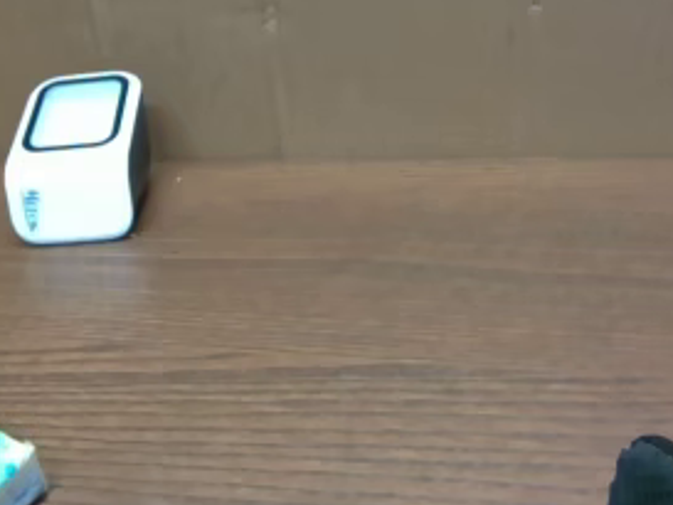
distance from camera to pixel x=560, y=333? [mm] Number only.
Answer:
434
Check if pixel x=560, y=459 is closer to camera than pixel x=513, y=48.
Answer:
Yes
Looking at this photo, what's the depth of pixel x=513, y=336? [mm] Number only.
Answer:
434
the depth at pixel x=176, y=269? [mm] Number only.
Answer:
515
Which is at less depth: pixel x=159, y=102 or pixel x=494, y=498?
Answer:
pixel x=494, y=498
